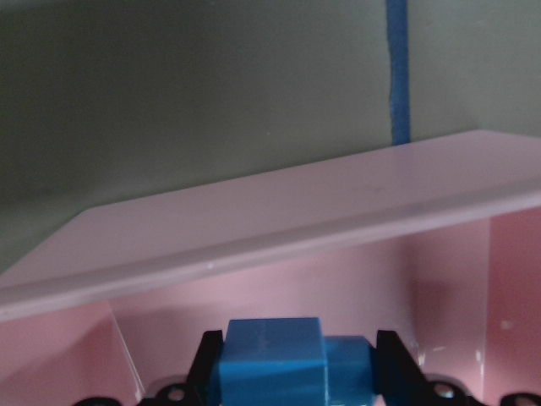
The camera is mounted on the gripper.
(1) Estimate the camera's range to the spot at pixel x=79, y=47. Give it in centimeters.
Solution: Depth: 17.4 centimeters.
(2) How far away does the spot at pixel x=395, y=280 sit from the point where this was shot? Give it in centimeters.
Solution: Roughly 23.5 centimeters from the viewpoint.
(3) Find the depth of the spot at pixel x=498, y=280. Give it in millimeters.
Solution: About 237 millimeters from the camera.
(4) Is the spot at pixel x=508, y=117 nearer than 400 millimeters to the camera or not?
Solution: Yes.
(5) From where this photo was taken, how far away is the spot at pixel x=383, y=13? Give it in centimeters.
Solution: 18.7 centimeters or so.
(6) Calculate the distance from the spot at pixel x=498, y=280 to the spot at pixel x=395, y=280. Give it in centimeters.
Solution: That's roughly 6.3 centimeters.
